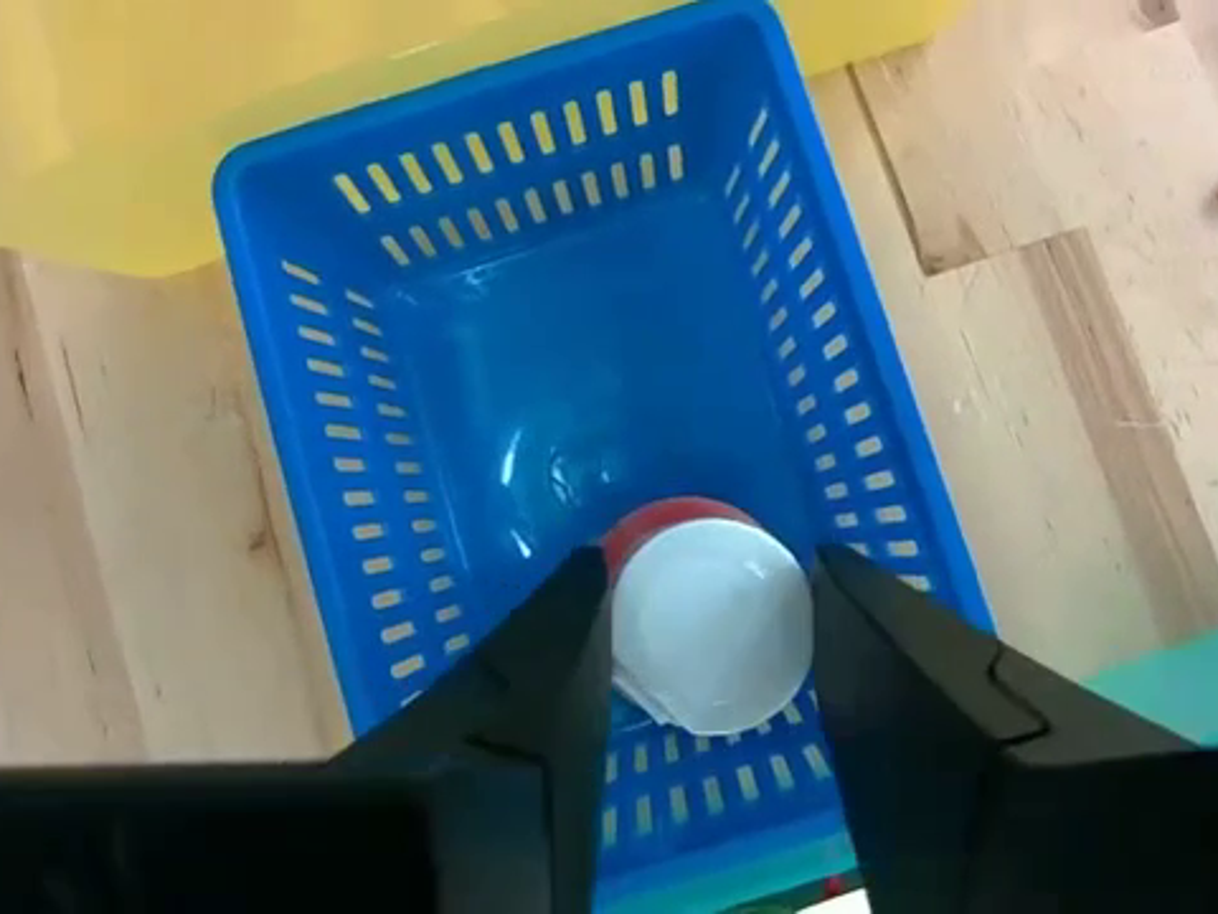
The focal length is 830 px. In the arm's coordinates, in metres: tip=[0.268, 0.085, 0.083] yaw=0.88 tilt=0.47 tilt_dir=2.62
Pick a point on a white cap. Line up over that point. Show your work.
White cap: pixel (711, 595)
Where the gripper would land: (727, 590)
Offset right in the picture: about -0.003 m
Offset up in the picture: about 0.000 m
Picture right, in the arm's axes = (cos(yaw), sin(yaw)) = (cos(0.88), sin(0.88)) = (0.637, 0.771)
Picture up, in the arm's axes = (-sin(yaw), cos(yaw)) = (-0.771, 0.637)
Move = offset right * picture right + offset up * picture up = -0.003 * (0.637, 0.771) + 0.000 * (-0.771, 0.637) = (-0.002, -0.002) m
Target = tip + move = (0.268, 0.085) + (-0.002, -0.002) = (0.266, 0.083) m
Length of the move = sqrt((-0.002)^2 + (-0.002)^2) = 0.003 m
Already lined up (within 0.02 m)? 0.003 < 0.02, so yes
